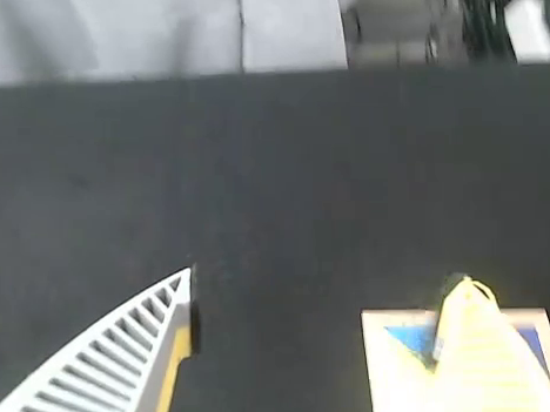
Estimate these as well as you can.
(1) Camera-wise, point (538, 316) or point (55, 27), which is closer? Answer in a sentence.
Solution: Point (538, 316) is closer to the camera.
(2) I want the one farther from the camera, point (24, 157) or point (262, 33). Answer in a sentence.
Solution: Point (262, 33) is deeper.
(3) Range to point (374, 22) in inches? Tell me briefly.
Solution: Close to 65.1 inches.
(4) please estimate depth for point (56, 72)
[inches] Tell me briefly.
Solution: About 25.6 inches.
